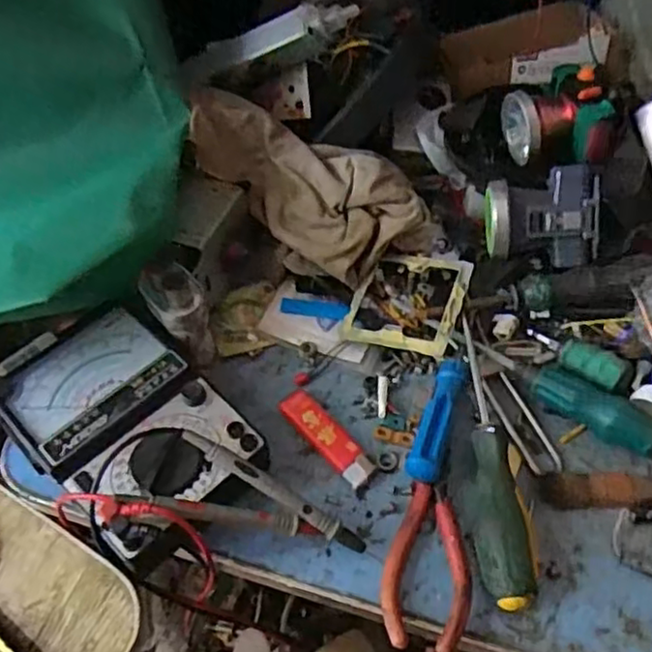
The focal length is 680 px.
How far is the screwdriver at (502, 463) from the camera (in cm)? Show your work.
Edges: (465, 314), (508, 611)
Real size across the view ≈ 19.2 cm
Apparent size = sqrt((508 - 465)^2 + (611 - 314)^2) = 300 px
Distance = focal length * real size / apparent size = 680 * 19.2 / 300 = 43.5 cm
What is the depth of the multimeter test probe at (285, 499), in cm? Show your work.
Edges: (190, 431), (365, 552)
Real size across the view ≈ 12.9 cm
Apparent size = sqrt((365 - 190)^2 + (552 - 431)^2) = 213 px
Distance = focal length * real size / apparent size = 680 * 12.9 / 213 = 41.2 cm
